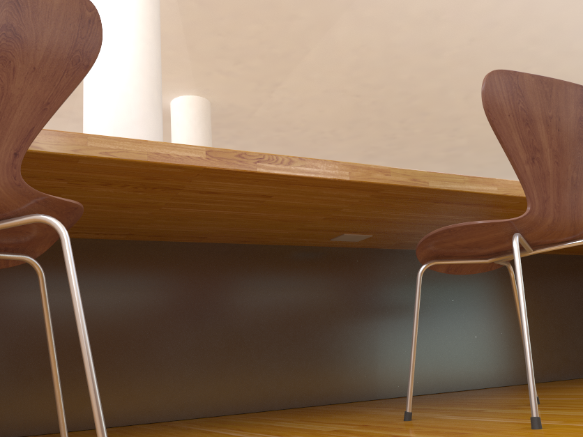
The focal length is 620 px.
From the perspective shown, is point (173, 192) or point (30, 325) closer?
point (173, 192)

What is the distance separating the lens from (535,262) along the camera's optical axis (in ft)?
9.07

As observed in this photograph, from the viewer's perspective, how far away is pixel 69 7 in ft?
2.95

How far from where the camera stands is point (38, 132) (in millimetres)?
859

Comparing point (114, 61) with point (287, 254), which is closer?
point (287, 254)

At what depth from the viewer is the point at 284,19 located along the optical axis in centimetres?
536

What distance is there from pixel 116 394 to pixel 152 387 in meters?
0.11

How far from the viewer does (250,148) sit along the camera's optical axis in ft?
26.3

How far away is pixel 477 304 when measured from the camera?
2548mm

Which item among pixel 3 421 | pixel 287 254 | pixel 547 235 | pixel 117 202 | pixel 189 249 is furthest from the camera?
pixel 287 254

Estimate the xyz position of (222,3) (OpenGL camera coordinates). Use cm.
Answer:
(-56, 175, -506)

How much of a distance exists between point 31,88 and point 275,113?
6347 mm

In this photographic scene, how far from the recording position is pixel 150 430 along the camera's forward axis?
160 centimetres

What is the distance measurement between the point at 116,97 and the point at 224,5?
2.16m

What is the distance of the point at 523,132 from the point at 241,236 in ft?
3.32

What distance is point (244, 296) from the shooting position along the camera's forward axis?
2076 mm

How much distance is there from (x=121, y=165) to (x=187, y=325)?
827 millimetres

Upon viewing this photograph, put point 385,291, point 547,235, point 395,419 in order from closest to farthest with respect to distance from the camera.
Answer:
point 547,235, point 395,419, point 385,291

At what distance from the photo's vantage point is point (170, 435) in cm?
142

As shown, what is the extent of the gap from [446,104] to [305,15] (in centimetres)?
250

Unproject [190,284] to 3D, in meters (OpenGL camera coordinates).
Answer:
(-0.33, -0.21, -2.00)

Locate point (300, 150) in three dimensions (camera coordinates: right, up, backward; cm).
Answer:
(12, 89, -818)

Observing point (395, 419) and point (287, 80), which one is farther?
point (287, 80)
